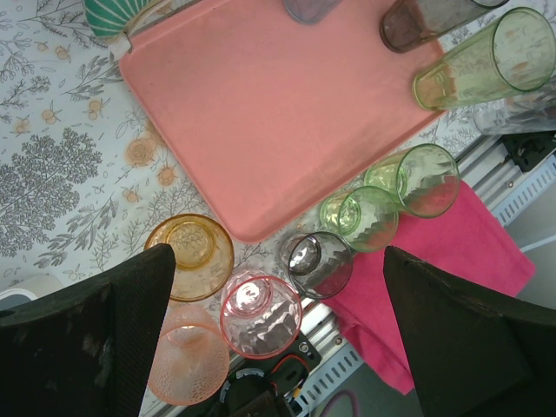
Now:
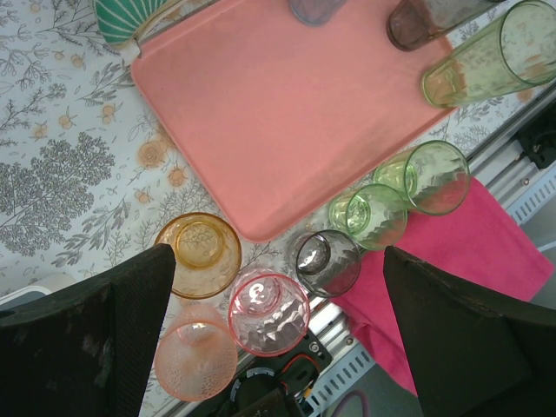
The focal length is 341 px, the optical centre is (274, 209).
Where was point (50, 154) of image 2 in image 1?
[33, 150]
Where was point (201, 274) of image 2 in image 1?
[191, 275]
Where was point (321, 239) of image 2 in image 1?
[313, 240]
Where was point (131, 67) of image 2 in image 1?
[120, 61]
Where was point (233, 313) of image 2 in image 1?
[224, 314]
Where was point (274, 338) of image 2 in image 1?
[264, 339]
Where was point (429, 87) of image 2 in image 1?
[420, 90]
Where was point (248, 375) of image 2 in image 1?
[238, 376]
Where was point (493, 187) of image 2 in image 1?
[479, 189]
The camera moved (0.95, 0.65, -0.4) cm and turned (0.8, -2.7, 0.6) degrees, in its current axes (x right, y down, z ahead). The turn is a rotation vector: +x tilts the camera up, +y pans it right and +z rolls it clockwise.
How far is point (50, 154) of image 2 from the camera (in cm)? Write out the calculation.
Match in image 1: (33, 150)
Lens distortion: small
Without the rotation = (33, 150) rotated by (-0.8, 2.7, -0.6) degrees = (56, 159)
Parallax in x = 56 − 50 = 6 px, too small to triangulate
Estimated depth ≈ 37.5 cm
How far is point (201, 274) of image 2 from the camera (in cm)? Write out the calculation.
Match in image 1: (191, 275)
Lens distortion: small
Without the rotation = (191, 275) rotated by (-0.8, 2.7, -0.6) degrees = (208, 280)
Parallax in x = 208 − 201 = 7 px, too small to triangulate
Estimated depth ≈ 39.0 cm
